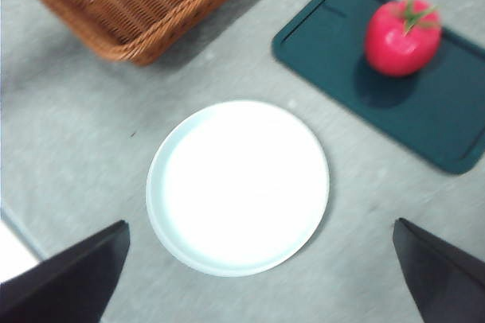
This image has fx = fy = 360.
Query: Does hugging the left side of the frame give less or more clearance from the tomato at <402, 40> than hugging the right side?
Result: More.
Query: Would the dark tray at <447, 111> be right of centre in a horizontally flipped copy of this image?
Result: No.
